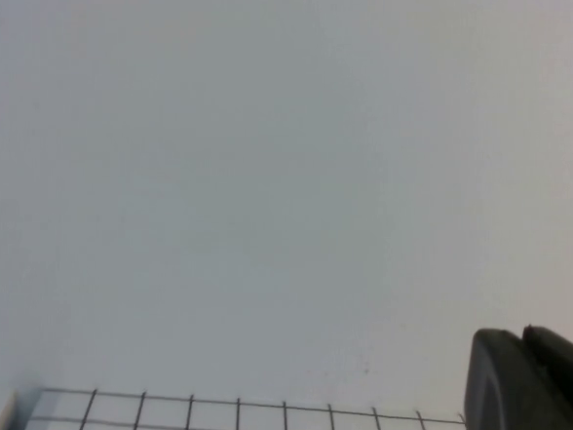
<question>depth of the point at (x=169, y=1)
Answer in a sentence.</question>
<answer>The point at (x=169, y=1) is at a depth of 46.5 centimetres.</answer>
<question>depth of the point at (x=195, y=103)
Answer in a sentence.</question>
<answer>The point at (x=195, y=103) is at a depth of 49.7 centimetres.</answer>
<question>depth of the point at (x=301, y=226)
Answer in a sentence.</question>
<answer>The point at (x=301, y=226) is at a depth of 54.9 centimetres.</answer>
